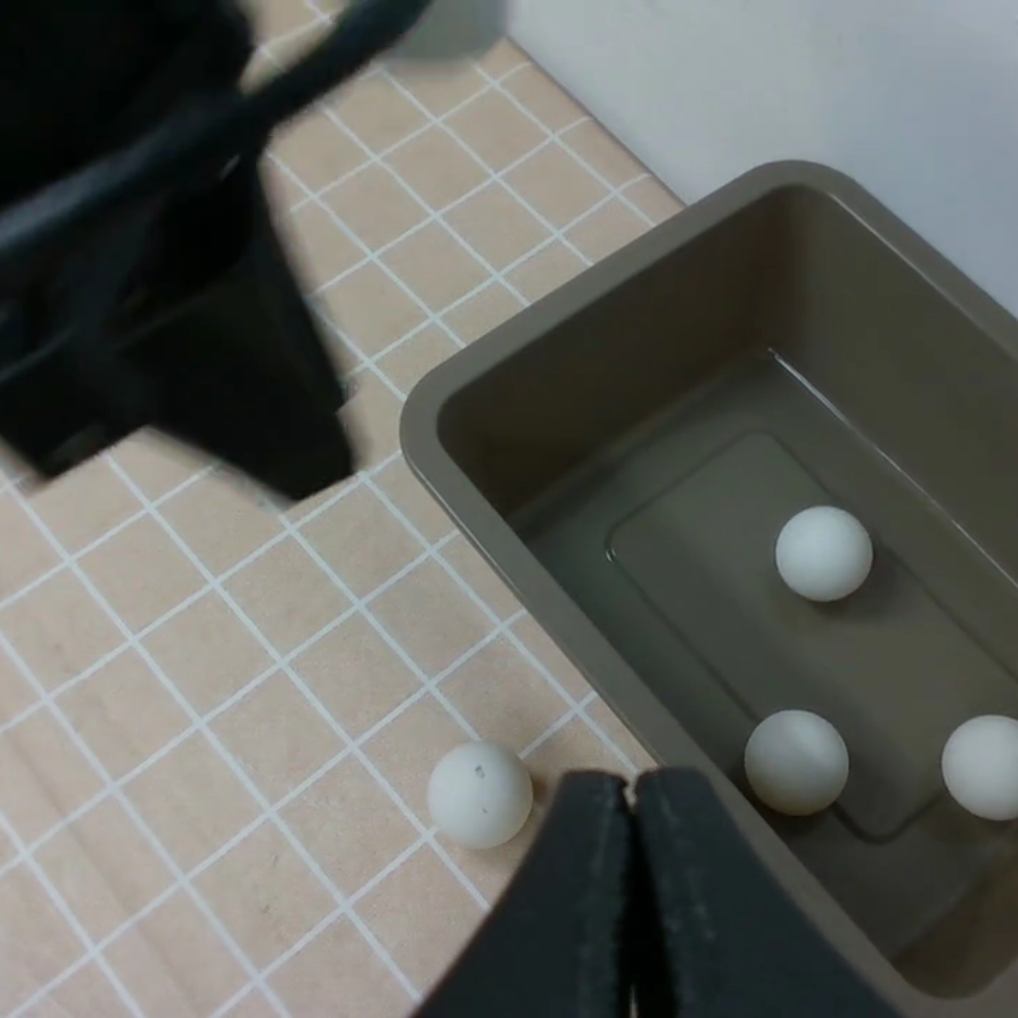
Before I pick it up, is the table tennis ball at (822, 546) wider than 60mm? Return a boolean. false
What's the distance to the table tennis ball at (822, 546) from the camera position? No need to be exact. about 53cm
